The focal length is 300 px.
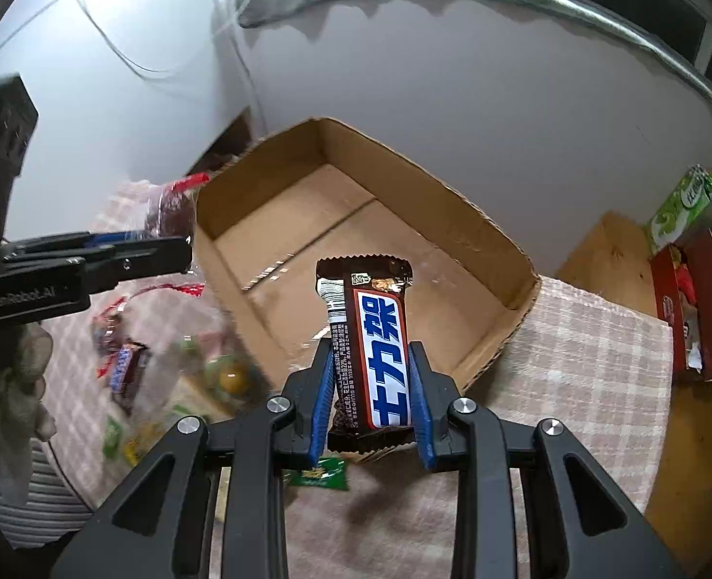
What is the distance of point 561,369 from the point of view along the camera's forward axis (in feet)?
0.63

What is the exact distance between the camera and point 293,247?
0.26m

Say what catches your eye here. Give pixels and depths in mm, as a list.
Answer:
- pink plaid tablecloth (583, 354): 194 mm
- open cardboard box (462, 219): 206 mm
- green wrapper (318, 475): 180 mm

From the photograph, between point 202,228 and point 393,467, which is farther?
point 202,228

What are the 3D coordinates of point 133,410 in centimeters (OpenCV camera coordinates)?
(-21.7, 12.1, 21.3)

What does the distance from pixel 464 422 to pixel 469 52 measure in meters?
0.57

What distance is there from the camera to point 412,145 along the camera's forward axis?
2.056ft

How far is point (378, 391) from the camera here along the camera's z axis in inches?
3.96

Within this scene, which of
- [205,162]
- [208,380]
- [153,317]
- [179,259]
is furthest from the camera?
[205,162]

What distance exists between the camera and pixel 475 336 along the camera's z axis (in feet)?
0.69

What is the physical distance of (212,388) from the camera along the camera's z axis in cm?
22.0

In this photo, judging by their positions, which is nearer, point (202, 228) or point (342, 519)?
point (342, 519)

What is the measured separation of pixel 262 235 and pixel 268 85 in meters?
0.56

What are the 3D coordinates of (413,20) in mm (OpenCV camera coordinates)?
(96, -468, 353)

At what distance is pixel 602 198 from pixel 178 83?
0.98m

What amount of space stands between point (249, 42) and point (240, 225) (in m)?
0.54

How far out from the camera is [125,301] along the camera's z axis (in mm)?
267

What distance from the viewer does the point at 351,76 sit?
19.98 inches
